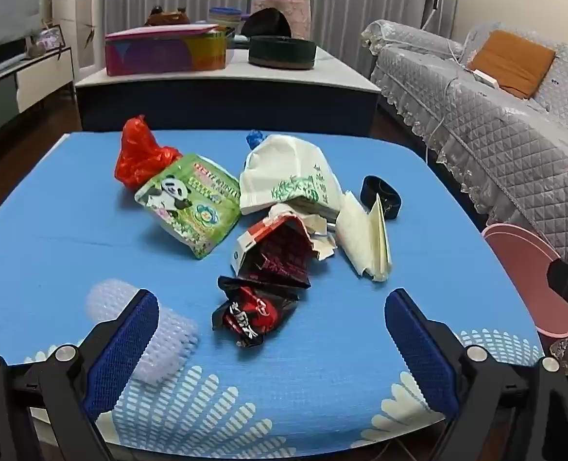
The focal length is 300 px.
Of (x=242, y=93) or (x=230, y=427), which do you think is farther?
(x=242, y=93)

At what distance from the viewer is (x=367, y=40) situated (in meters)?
1.60

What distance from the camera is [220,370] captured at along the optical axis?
0.664ft

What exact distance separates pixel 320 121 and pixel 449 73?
92.7cm

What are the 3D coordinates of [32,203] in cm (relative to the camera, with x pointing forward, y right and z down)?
(30.4, -34.6, -3.1)

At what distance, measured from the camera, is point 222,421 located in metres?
0.17

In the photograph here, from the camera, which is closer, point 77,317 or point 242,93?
point 77,317

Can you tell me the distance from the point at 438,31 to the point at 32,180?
2.68 meters

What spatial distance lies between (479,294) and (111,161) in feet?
1.75

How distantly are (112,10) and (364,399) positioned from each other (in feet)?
8.74

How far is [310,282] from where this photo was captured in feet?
0.92

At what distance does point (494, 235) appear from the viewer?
44.4 centimetres

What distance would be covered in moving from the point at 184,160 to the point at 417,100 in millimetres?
1248

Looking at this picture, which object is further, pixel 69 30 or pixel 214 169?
pixel 69 30

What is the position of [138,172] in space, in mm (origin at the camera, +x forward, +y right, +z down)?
(306, -164, -64)

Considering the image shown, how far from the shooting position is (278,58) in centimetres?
51.9

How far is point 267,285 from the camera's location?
24.8cm

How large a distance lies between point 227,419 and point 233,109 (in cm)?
47.7

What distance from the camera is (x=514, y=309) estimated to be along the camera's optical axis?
0.26m

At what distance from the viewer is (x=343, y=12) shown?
1805mm

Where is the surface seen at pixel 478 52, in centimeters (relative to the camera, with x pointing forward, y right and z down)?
(126.1, 118.1, -102.6)

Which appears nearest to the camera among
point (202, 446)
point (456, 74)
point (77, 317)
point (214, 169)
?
point (202, 446)

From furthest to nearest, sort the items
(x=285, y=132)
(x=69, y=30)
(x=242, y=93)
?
(x=69, y=30) > (x=285, y=132) > (x=242, y=93)
